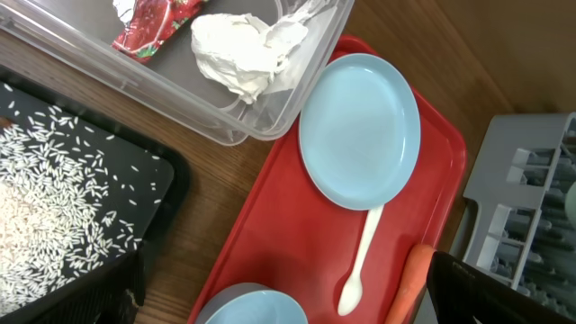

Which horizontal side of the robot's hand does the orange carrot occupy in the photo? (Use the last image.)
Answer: right
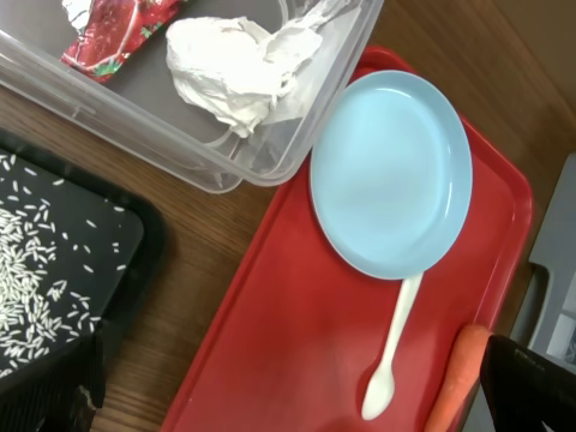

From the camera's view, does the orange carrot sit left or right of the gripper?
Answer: right
